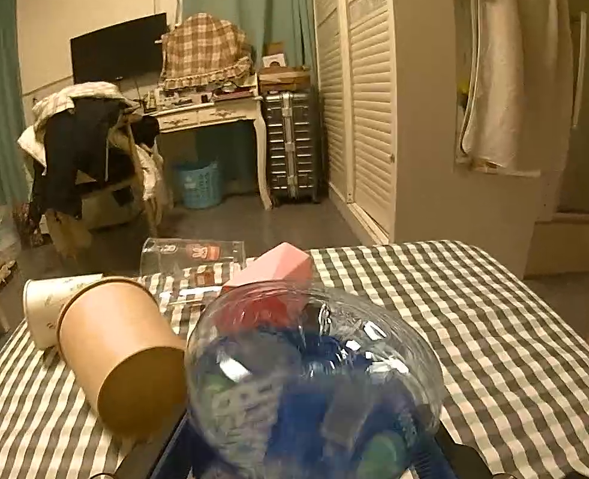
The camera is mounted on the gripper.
Query: Pixel <40, 213> nearer to the lens than pixel <180, 157>?
Result: yes
Query: How far is pixel <432, 146> from me, looking through this camera, in feet? Digits only.
Result: 3.5
Query: checked table visible?
Result: yes
Query: Find the brown paper cup and give the pixel.
Result: <124, 355>
